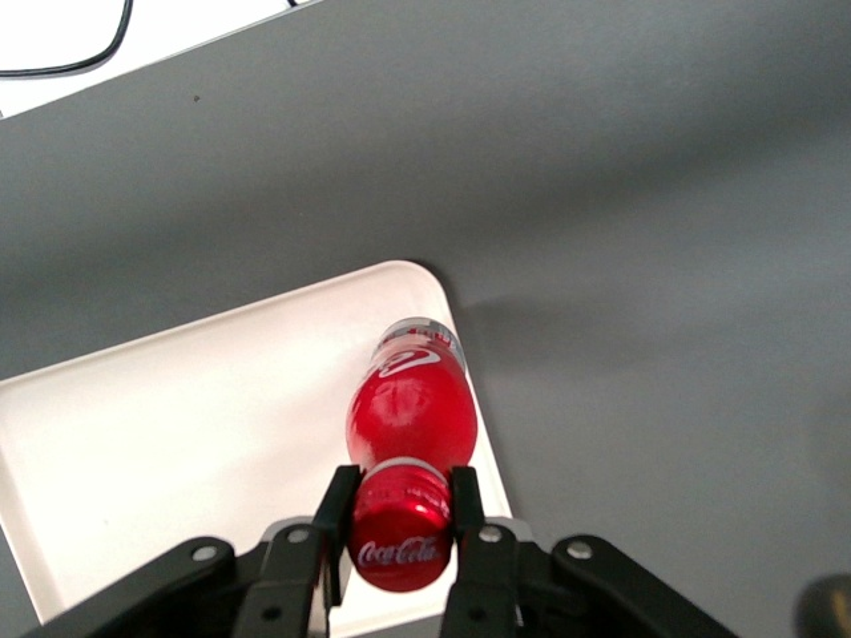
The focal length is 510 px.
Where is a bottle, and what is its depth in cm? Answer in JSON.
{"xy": [412, 424], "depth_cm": 16.2}
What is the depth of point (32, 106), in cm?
36.2
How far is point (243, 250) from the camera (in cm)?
37.0
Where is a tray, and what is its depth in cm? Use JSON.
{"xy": [200, 428], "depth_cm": 38.3}
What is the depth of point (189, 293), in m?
0.374
